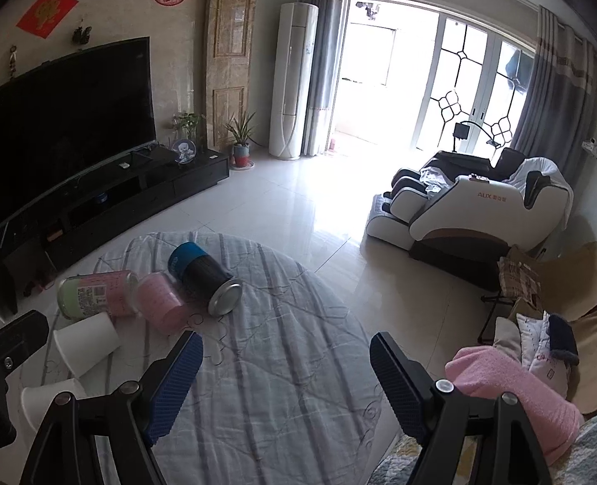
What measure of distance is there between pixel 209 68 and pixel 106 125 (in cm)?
94.8

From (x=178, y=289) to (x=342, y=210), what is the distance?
1724 mm

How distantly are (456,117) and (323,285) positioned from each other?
2436 mm

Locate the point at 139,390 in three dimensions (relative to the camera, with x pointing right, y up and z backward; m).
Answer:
(-0.052, -0.047, -0.061)

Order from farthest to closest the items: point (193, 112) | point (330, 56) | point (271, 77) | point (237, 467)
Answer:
point (271, 77) > point (330, 56) > point (193, 112) > point (237, 467)

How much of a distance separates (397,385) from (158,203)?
1.910 meters

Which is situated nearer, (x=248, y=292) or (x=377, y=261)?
(x=248, y=292)

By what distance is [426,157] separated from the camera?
225.6 cm

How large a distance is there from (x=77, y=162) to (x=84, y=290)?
155.8 centimetres

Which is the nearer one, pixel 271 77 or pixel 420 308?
pixel 420 308

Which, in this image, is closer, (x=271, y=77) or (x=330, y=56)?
(x=330, y=56)

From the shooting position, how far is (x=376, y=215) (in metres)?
1.636

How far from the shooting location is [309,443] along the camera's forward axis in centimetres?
22.3

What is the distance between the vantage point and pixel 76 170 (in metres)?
1.169

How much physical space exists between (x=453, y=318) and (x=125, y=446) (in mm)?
1626

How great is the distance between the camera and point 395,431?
2.544 feet

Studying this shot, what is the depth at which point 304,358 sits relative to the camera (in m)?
0.307

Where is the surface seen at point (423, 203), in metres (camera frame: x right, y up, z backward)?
(0.750, 0.246, -1.411)

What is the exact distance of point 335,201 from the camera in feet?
6.729

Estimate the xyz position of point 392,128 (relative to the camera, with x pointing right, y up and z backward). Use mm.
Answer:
(1138, 1399, -2758)

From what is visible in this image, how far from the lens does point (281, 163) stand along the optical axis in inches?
99.50

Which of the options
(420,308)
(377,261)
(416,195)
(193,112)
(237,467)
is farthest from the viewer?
(193,112)

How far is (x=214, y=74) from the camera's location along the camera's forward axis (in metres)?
1.741
